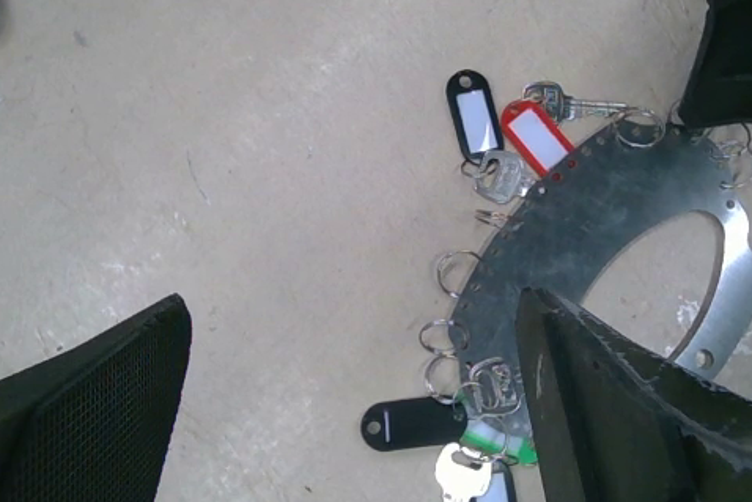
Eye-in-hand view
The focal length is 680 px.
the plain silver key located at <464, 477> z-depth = 308mm
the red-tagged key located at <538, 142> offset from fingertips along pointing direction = 158mm
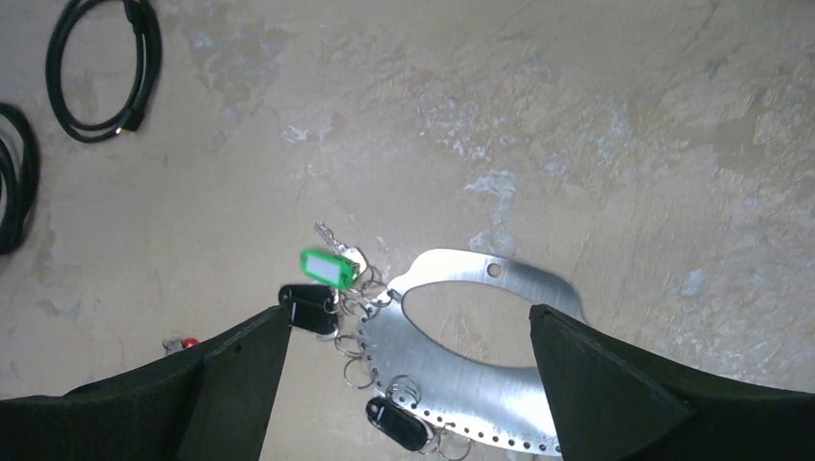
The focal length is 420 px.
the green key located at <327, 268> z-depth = 303mm
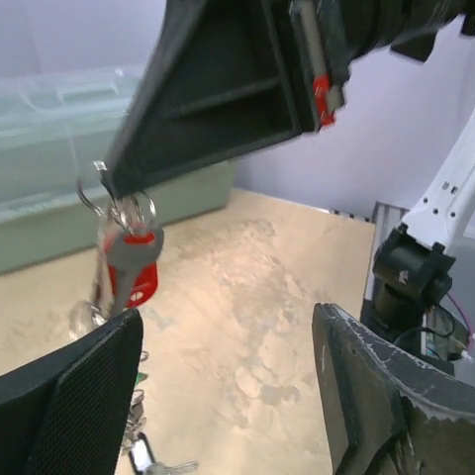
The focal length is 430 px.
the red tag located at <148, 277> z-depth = 197mm
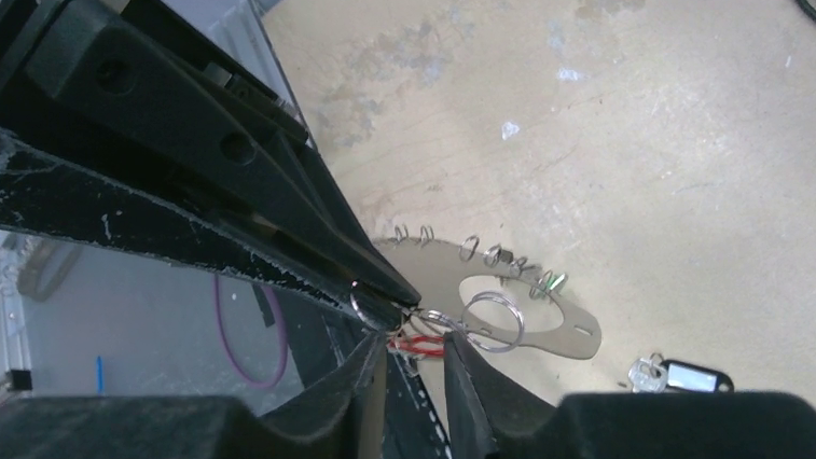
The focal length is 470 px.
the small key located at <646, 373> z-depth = 344mm
